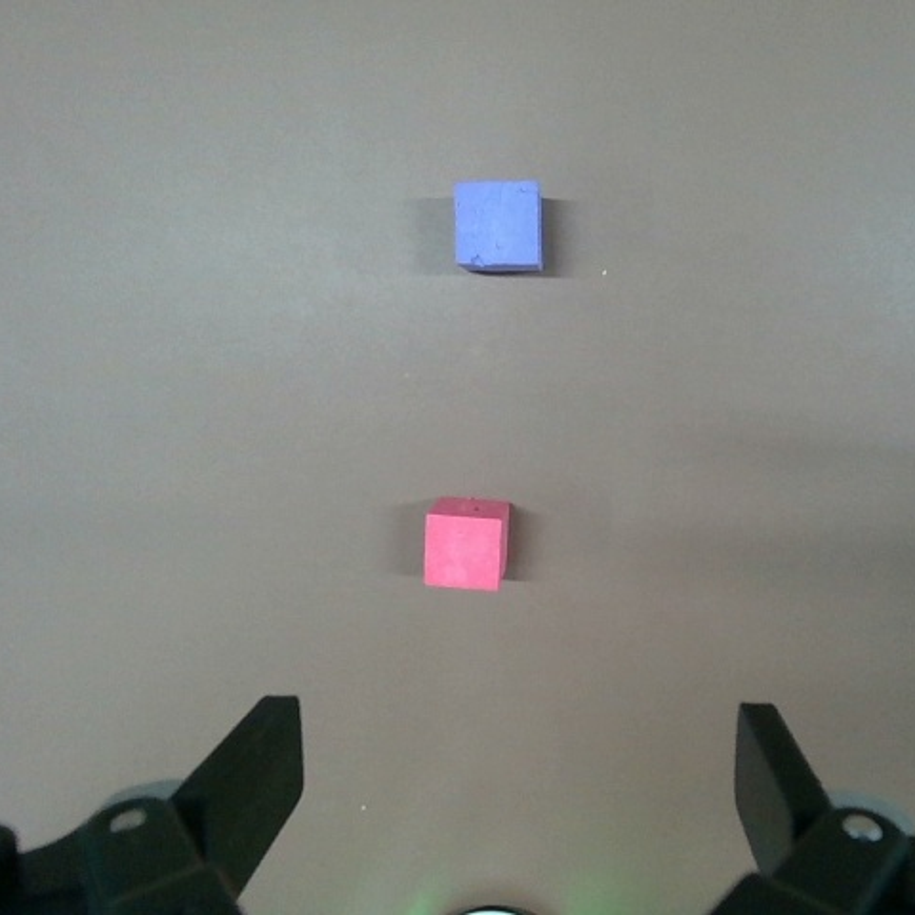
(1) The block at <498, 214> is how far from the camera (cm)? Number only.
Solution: 53.7
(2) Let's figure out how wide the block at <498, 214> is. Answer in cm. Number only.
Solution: 6.1
